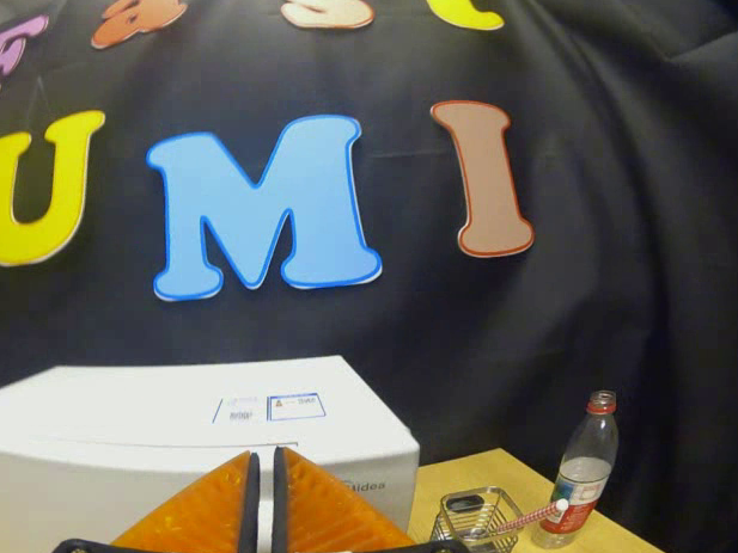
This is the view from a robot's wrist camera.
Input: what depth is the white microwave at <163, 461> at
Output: Approximately 6.6 inches
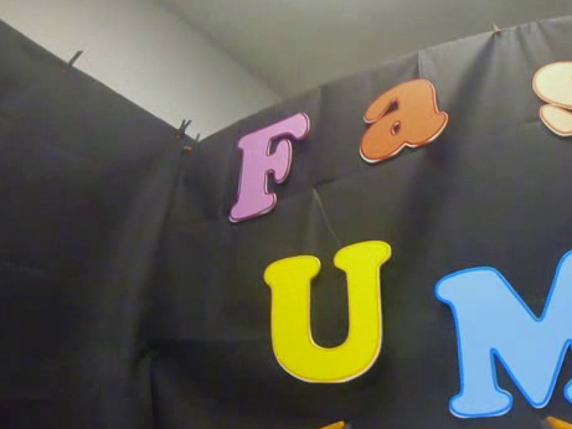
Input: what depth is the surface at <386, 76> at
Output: Approximately 39.3 inches
